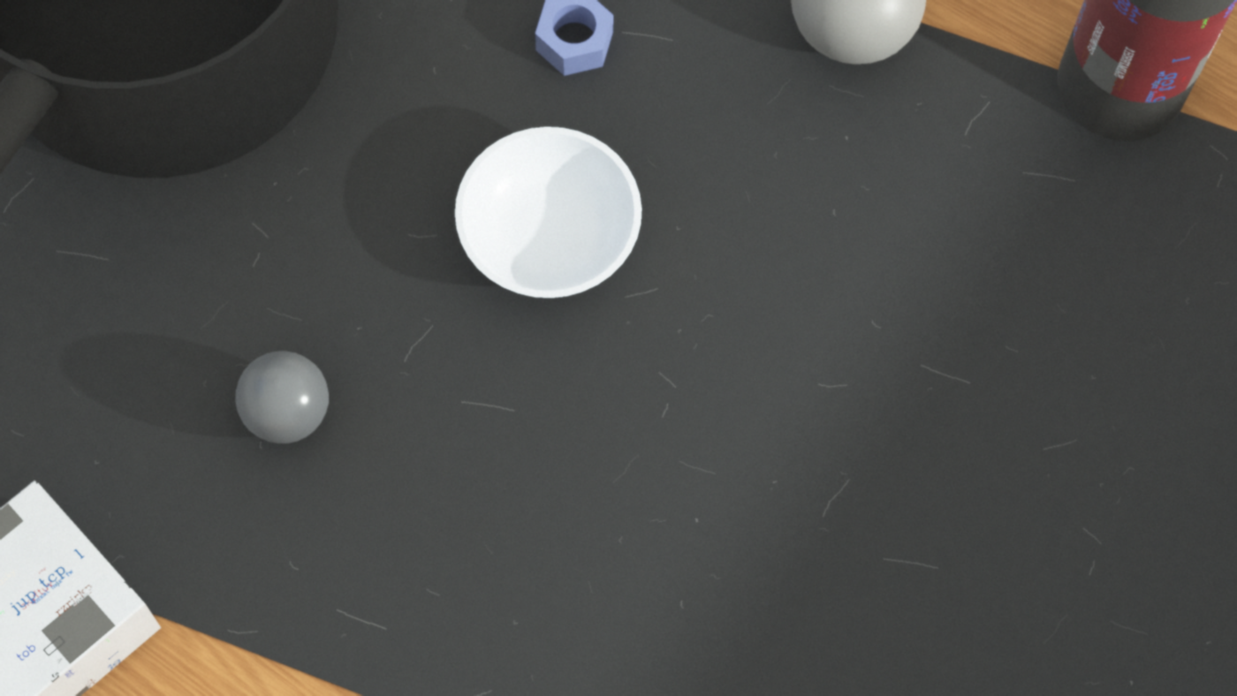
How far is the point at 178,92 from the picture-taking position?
3.399ft

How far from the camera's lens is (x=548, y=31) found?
1123 mm

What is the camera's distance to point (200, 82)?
3.395 ft

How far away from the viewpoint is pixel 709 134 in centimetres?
112.4

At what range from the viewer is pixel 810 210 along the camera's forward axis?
1.111 meters

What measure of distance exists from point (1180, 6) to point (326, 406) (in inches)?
15.62

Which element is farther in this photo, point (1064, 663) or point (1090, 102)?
point (1090, 102)

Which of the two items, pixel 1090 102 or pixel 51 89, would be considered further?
pixel 1090 102

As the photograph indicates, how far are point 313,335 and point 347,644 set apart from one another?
14.2 cm

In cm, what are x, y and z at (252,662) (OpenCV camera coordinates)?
(-15.5, 13.3, 103.5)

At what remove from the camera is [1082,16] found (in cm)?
107.7

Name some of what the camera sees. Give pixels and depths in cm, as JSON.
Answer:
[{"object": "nut", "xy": [578, 52], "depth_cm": 111.9}, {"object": "bowl", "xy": [548, 212], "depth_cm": 110.5}]

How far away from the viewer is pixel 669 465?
1.067 m

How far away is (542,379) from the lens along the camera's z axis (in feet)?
3.545

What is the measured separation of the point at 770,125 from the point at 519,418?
18.2cm

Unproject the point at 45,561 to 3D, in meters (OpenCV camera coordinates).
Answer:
(-0.236, 0.088, 1.006)

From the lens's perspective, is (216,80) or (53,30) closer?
(216,80)

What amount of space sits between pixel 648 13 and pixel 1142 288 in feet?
0.856
